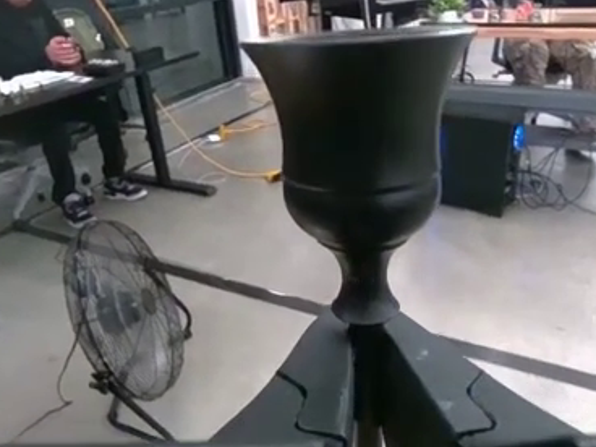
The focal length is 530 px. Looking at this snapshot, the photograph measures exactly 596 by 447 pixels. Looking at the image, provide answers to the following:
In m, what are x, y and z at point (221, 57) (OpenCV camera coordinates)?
(-0.646, -1.405, 4.504)

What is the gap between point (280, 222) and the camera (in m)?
2.29

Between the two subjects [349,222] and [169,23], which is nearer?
[349,222]

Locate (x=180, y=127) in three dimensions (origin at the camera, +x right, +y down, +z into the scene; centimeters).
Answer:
(-72.7, -59.9, 331.7)

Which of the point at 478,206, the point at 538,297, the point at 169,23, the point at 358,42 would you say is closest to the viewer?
the point at 358,42

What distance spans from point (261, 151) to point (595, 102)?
167.3 centimetres

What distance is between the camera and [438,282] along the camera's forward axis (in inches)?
72.58

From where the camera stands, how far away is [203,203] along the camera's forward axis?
2477 millimetres

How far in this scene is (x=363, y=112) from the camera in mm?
83

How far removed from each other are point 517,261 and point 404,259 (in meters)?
0.42

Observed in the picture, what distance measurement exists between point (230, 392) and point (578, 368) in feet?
3.29

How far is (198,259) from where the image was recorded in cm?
209.1

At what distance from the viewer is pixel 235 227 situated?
2274mm

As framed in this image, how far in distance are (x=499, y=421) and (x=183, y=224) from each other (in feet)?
7.64

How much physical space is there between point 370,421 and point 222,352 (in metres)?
1.60

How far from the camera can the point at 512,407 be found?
0.207 ft

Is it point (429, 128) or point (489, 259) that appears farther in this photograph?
point (489, 259)

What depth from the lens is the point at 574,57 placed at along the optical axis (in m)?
2.35

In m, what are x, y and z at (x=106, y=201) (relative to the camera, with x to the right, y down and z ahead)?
(-0.922, -0.104, 2.567)

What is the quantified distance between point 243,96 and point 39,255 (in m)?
2.04

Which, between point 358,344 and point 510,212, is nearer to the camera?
point 358,344

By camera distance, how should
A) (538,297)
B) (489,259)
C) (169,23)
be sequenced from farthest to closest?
(169,23)
(489,259)
(538,297)

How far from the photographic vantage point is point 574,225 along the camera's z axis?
208.8cm
